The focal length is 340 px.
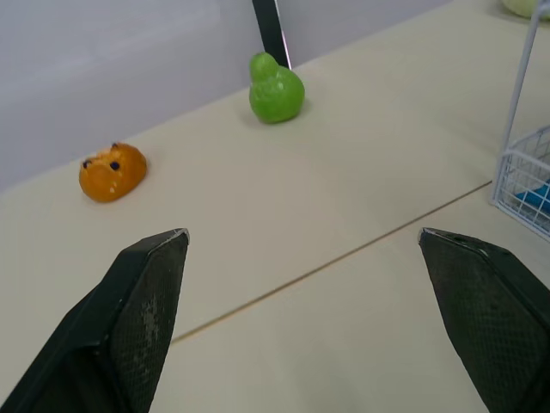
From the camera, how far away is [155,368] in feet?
0.239

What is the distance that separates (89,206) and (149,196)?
85 mm

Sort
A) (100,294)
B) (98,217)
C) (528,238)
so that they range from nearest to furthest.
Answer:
(100,294) → (528,238) → (98,217)

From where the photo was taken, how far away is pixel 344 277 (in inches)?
10.52

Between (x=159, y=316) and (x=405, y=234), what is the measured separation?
0.800 ft

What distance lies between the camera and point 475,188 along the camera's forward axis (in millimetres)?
295

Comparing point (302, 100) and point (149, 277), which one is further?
point (302, 100)

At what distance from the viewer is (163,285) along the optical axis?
79 millimetres

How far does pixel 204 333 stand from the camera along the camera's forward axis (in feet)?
0.857

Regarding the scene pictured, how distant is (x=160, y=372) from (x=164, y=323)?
0.011m

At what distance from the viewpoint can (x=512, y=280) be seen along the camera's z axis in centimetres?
6.6

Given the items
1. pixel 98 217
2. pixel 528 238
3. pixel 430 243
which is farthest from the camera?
pixel 98 217

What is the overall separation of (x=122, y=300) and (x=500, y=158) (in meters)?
0.282

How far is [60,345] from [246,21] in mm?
695

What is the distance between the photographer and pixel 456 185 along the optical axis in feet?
0.989

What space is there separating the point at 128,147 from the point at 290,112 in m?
0.216

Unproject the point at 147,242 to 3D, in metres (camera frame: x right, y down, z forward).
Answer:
(-0.032, 0.008, 0.084)

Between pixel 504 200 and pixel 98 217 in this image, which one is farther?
pixel 98 217

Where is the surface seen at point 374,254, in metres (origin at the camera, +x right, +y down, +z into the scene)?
(0.079, 0.037, 0.275)

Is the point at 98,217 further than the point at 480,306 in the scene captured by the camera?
Yes

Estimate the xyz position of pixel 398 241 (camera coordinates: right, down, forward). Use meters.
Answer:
(0.100, 0.027, 0.277)

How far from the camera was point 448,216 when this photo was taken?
281 mm

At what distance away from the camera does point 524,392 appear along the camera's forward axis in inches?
2.41
